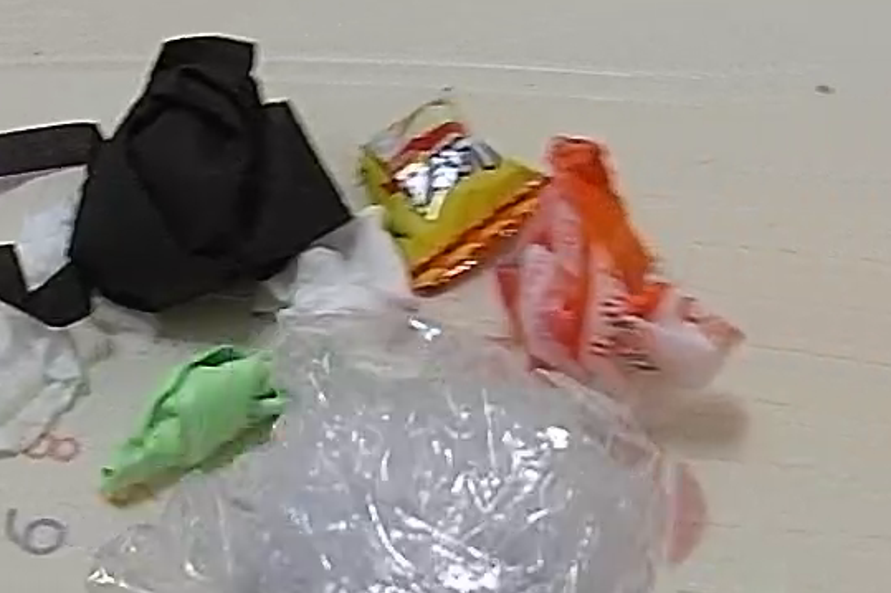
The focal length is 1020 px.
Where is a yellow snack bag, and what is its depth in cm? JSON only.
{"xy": [450, 199], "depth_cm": 36.9}
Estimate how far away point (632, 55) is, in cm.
45.2
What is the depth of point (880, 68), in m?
0.43
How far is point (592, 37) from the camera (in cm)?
46.4
